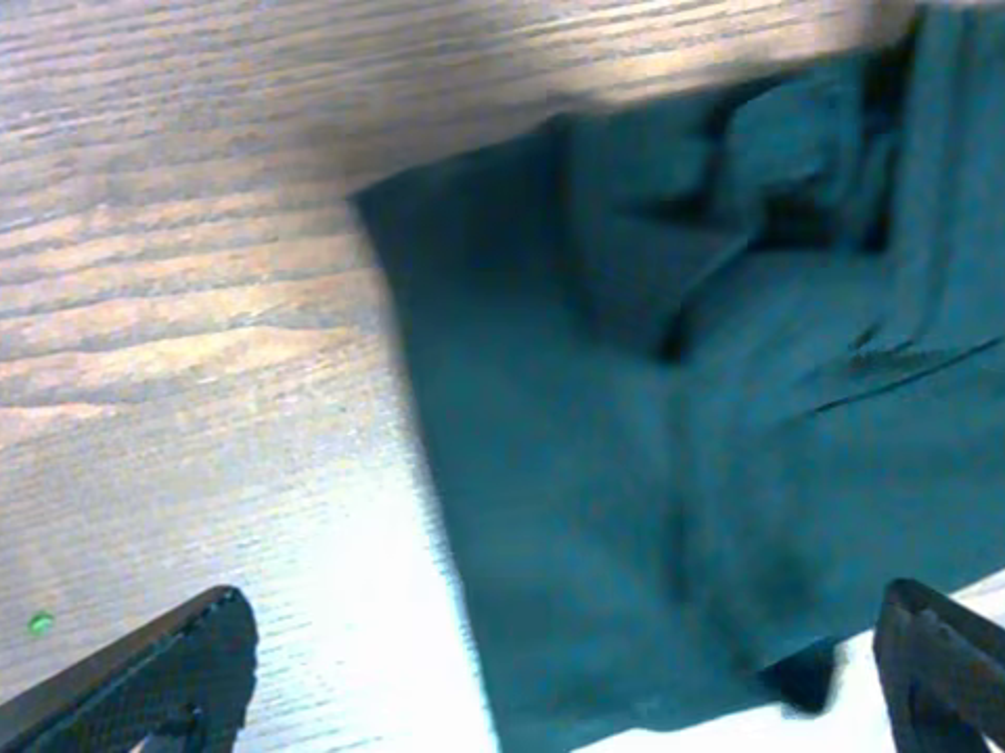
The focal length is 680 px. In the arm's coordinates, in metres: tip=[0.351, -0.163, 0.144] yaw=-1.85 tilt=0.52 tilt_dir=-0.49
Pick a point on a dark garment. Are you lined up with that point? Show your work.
Dark garment: at (805, 302)
Going straight down, the gripper lands at: (496, 491)
Error right in the picture ~ 0.109 m
Error up in the picture ~ 0.070 m
Picture right, in the arm's axes = (cos(yaw), sin(yaw)) = (cos(-1.85), sin(-1.85)) = (-0.276, -0.961)
Picture up, in the arm's axes = (-sin(yaw), cos(yaw)) = (0.961, -0.276)
Move = error right * picture right + error up * picture up = 0.109 * (-0.276, -0.961) + 0.070 * (0.961, -0.276) = (0.037, -0.124) m
New position = tip + move = (0.351, -0.163) + (0.037, -0.124) = (0.388, -0.287) m
Length of the move = sqrt(0.037**2 + (-0.124)**2) = 0.129 m
Lined up (within 0.02 m)? 0.129 >= 0.02, so no
